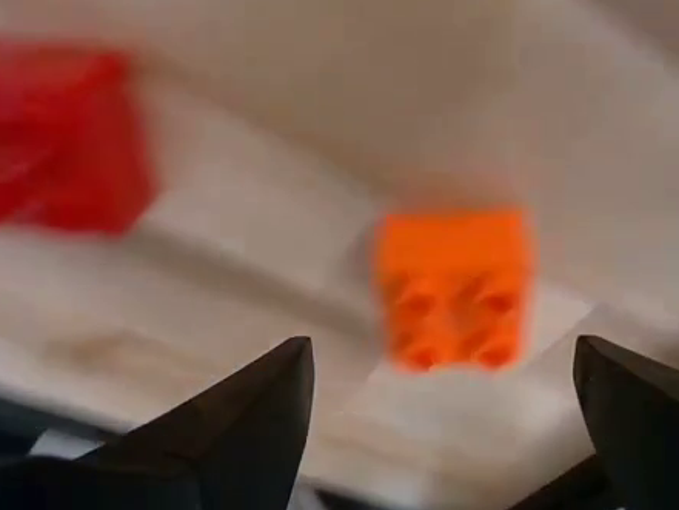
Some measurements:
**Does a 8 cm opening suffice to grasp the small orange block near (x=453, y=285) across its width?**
yes

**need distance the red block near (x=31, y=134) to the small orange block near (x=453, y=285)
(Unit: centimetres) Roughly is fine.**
9 cm

